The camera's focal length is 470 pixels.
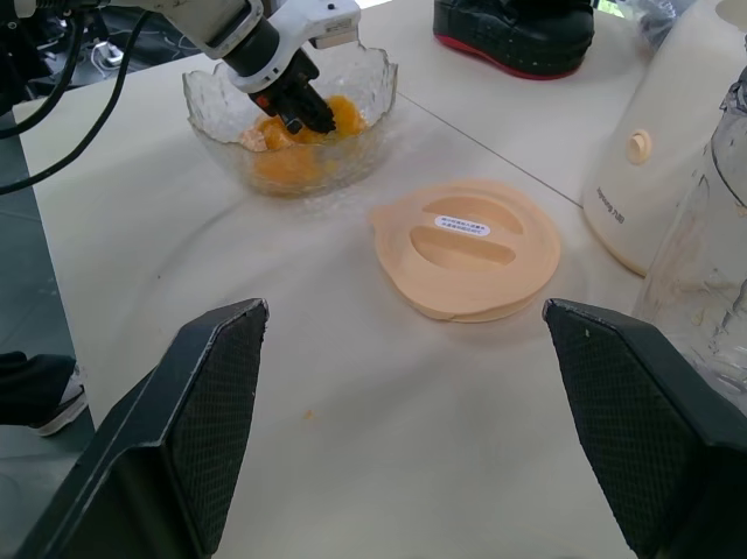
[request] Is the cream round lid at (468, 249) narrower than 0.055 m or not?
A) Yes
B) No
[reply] B
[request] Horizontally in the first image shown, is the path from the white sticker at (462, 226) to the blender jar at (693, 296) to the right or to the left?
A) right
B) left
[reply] A
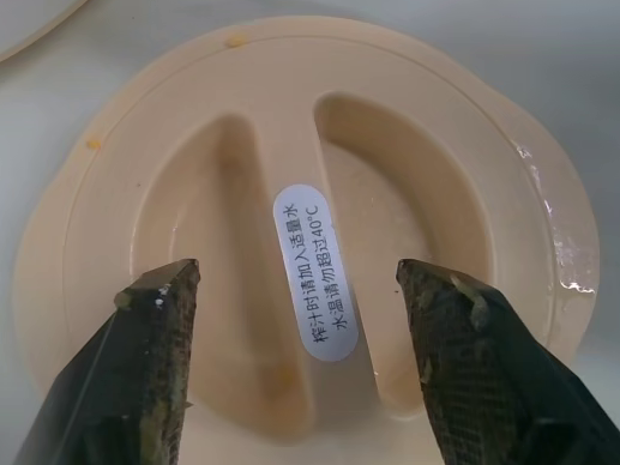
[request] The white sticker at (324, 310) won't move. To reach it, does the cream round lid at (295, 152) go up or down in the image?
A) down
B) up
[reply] A
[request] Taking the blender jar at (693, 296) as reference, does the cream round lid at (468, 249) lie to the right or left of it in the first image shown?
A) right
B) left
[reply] B
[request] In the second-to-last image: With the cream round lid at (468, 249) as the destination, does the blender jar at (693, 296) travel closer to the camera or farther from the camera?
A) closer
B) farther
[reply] B
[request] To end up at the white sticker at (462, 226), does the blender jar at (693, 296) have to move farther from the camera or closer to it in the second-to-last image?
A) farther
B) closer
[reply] A
